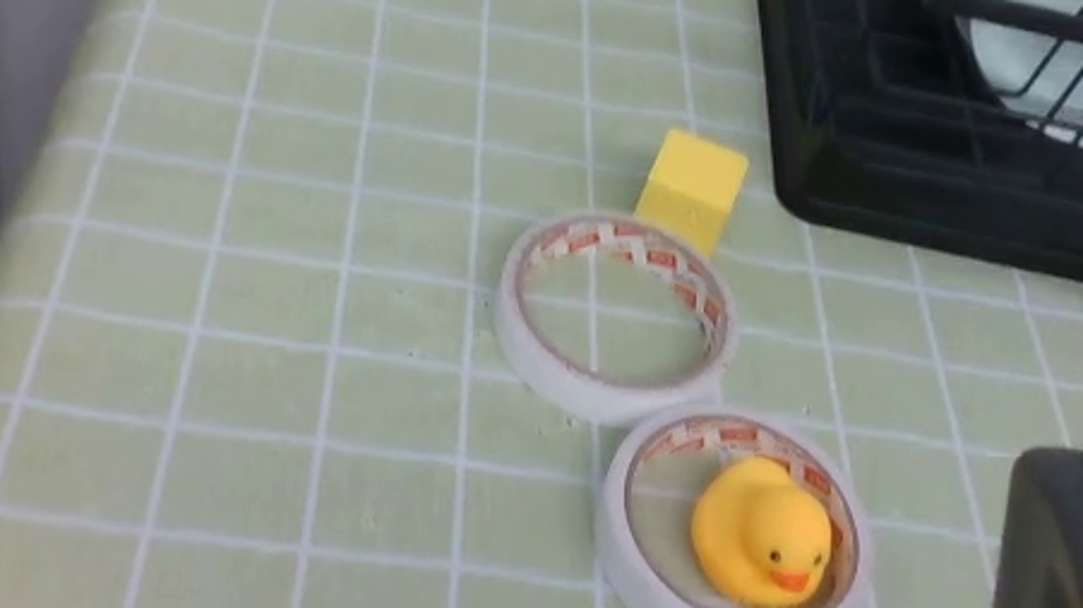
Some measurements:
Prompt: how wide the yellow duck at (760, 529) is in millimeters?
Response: roughly 50 mm

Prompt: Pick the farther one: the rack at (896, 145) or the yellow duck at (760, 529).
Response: the rack

